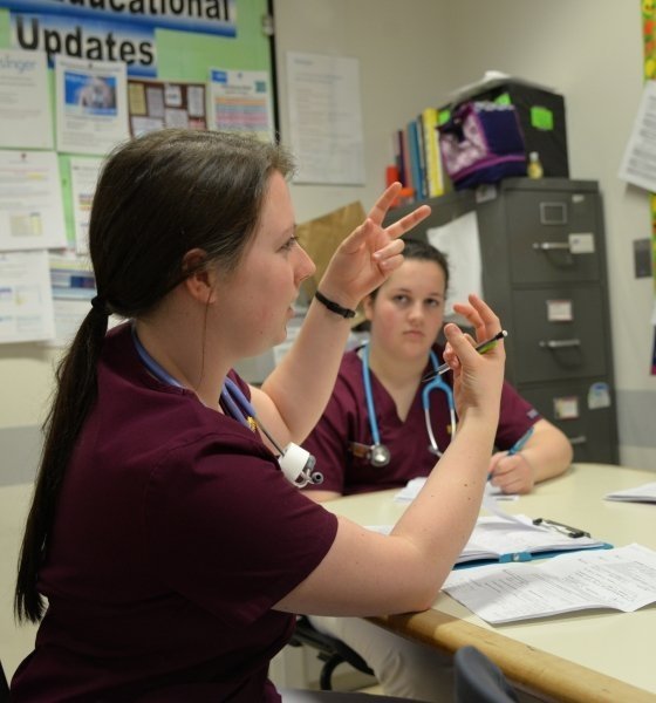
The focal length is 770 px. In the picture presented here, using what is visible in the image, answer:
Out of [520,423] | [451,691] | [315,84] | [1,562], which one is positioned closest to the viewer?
[451,691]

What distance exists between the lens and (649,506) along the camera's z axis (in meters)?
1.45

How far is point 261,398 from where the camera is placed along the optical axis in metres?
1.41

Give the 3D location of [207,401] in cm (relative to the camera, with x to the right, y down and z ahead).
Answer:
(-16, 7, 103)

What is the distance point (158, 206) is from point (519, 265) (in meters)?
1.88

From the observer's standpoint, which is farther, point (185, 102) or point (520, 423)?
point (185, 102)

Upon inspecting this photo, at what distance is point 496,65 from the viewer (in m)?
3.16

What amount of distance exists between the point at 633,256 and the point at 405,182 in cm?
97

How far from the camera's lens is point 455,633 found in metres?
0.91

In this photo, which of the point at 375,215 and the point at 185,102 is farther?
the point at 185,102

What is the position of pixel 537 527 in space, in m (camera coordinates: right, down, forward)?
(0.35, 0.30, 1.29)

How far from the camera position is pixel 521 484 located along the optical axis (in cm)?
166

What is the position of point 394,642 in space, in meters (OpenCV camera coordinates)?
(0.12, 0.51, 1.35)

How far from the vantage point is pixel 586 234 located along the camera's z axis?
2.69m

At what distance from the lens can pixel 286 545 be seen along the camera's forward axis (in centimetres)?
81

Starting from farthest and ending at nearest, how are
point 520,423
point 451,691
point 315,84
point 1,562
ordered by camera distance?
point 315,84, point 1,562, point 520,423, point 451,691

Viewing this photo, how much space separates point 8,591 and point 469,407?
2.01 metres

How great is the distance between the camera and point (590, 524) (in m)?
1.35

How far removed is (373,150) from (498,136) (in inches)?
30.4

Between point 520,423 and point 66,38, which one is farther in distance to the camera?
point 66,38

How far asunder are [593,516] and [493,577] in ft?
1.38

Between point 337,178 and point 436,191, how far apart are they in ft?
1.39

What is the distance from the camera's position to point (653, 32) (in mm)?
2459
